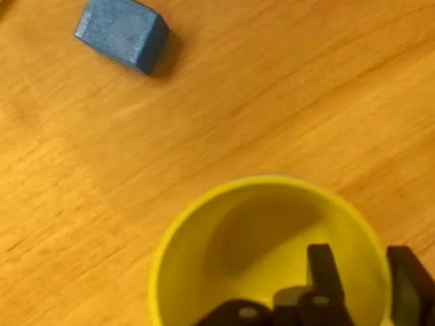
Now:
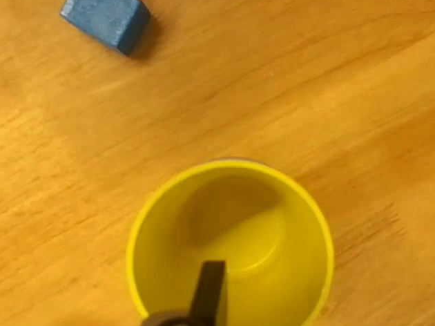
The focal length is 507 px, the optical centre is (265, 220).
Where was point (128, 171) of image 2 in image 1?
[156, 197]
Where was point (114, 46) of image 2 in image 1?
[133, 64]
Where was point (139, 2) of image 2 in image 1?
[157, 15]
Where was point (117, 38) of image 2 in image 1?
[135, 55]
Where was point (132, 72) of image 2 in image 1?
[154, 91]
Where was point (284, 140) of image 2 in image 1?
[322, 151]
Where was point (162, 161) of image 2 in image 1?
[191, 184]
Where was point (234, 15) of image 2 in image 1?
[258, 22]
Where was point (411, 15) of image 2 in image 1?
out of view
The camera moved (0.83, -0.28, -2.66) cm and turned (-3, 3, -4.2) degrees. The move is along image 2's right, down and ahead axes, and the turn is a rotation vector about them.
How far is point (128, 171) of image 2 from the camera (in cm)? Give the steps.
In image 1: (156, 197)
Lens distortion: small
Without the rotation = (156, 197) rotated by (3, -3, 4.2) degrees = (130, 161)
Shift in y = 161 - 171 = -10 px
Pixels from centre = 161 - 220 = -59 px
Depth = (focal length * move down - pixels from centre * move ahead) / shift = (507 * (-0.28) - (-59) * (-2.66)) / (-10) = (-141.96 - 156.94) / (-10) = -298.9 / (-10) = 29.9 cm
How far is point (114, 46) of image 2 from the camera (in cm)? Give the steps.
In image 1: (133, 64)
Lens distortion: small
Without the rotation = (133, 64) rotated by (3, -3, 4.2) degrees = (115, 21)
Shift in y = 21 - 46 = -25 px
Pixels from centre = 21 - 220 = -199 px
Depth = (focal length * move down - pixels from centre * move ahead) / shift = (507 * (-0.28) - (-199) * (-2.66)) / (-25) = (-141.96 - 529.34) / (-25) = -671.3 / (-25) = 26.9 cm
